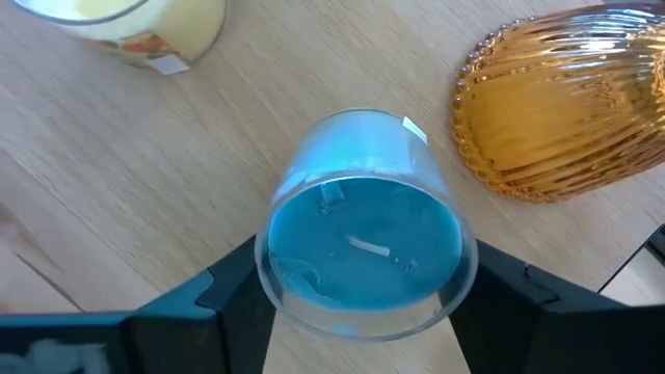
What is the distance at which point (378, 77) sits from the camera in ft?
0.396

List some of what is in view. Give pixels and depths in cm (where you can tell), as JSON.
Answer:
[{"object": "ribbed amber holder", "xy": [566, 104], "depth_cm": 8.9}, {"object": "blue glass holder", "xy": [363, 249]}]

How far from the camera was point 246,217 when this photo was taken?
12.2cm

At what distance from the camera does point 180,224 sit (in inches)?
4.74

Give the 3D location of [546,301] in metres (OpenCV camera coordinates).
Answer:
(0.039, 0.021, 0.060)

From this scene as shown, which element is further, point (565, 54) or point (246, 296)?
point (565, 54)

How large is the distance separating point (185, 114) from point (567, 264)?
0.154m

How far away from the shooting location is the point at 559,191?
11.3cm

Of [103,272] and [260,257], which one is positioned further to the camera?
[103,272]

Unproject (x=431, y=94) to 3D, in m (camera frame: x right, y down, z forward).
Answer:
(0.037, -0.034, 0.122)

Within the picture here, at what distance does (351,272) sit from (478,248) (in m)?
0.033

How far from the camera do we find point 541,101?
0.094 meters

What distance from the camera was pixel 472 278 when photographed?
0.076 meters

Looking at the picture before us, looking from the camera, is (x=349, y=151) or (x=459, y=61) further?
(x=459, y=61)

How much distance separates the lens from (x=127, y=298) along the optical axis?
0.263 meters

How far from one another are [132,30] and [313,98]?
0.057 m

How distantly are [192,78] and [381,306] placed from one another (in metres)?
0.098

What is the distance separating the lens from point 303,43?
0.119 metres
